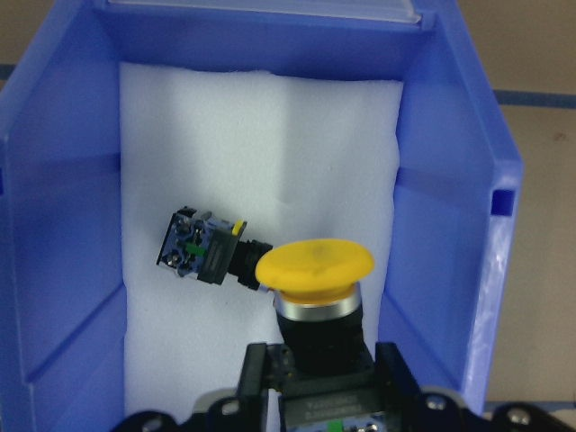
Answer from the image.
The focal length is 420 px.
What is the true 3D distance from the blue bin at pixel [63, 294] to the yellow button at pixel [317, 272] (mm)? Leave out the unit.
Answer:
125
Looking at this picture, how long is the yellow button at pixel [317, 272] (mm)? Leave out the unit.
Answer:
43
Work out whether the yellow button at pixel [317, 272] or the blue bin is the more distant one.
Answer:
blue bin
